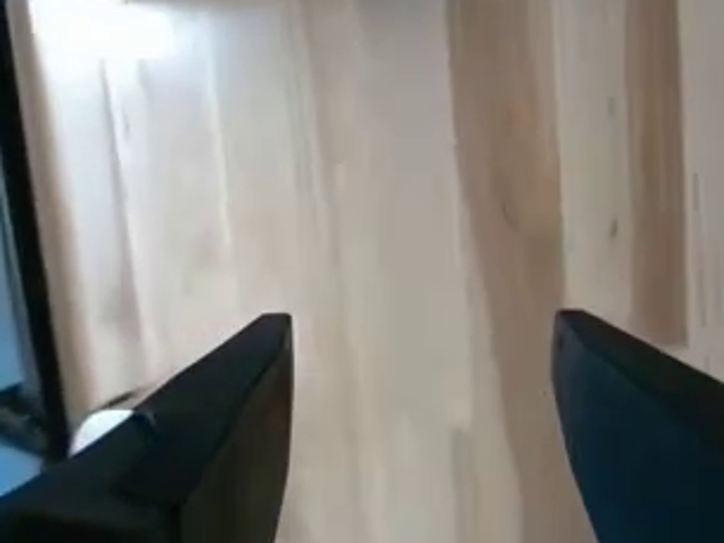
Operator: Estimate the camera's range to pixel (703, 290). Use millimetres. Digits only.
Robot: 259
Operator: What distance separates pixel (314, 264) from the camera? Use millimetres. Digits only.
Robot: 364
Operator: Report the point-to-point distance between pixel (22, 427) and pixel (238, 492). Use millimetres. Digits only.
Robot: 501
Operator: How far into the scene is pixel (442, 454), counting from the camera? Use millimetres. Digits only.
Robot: 343
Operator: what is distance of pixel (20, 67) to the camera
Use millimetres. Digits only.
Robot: 476
